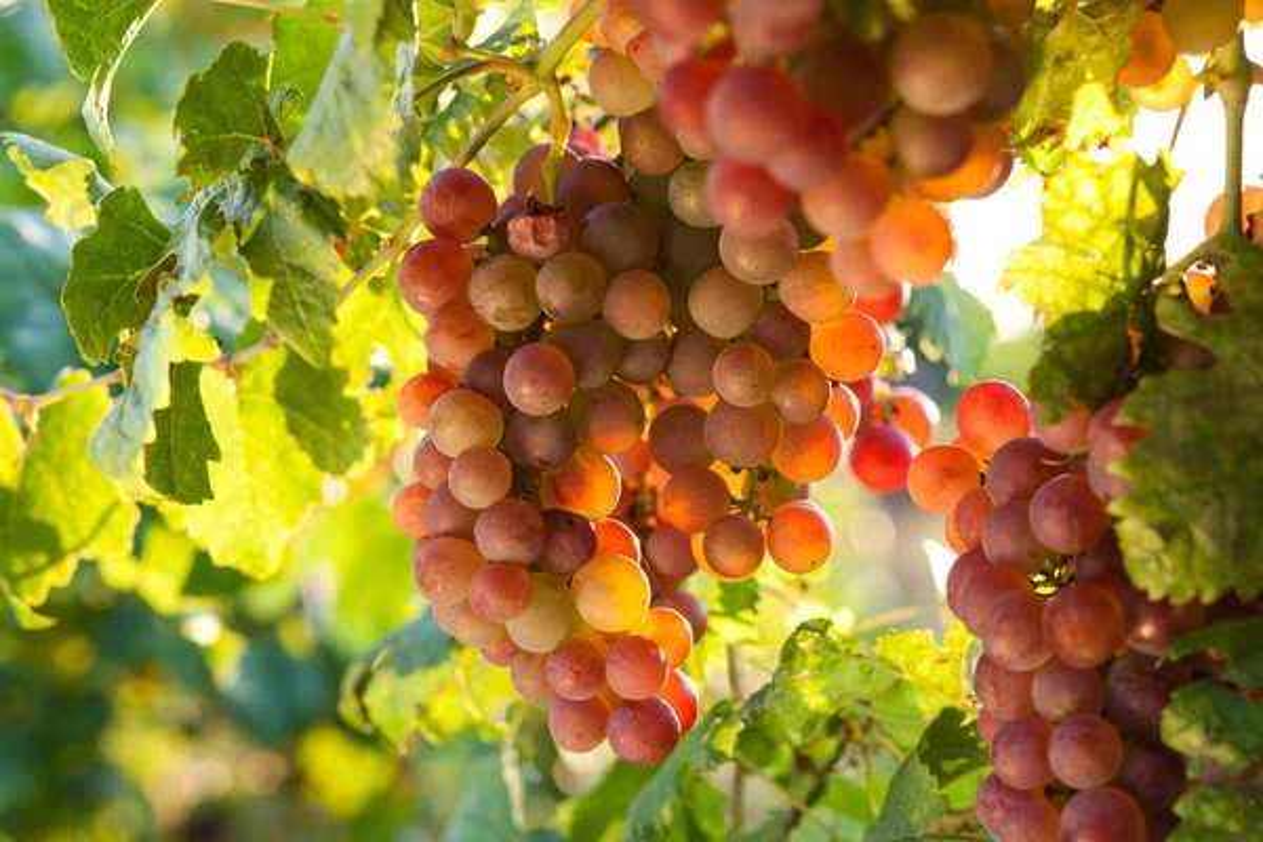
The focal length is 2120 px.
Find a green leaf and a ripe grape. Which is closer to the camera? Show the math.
Green leaf: at (251, 472), depth ≈ 61.3 cm
Ripe grape: at (611, 592), depth ≈ 46.5 cm
Depths: 46.5 < 61.3
Closer to the camera: ripe grape
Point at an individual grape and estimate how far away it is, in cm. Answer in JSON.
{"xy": [941, 64], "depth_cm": 35.7}
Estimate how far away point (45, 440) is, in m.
0.652
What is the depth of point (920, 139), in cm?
36.1
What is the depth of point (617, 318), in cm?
46.0
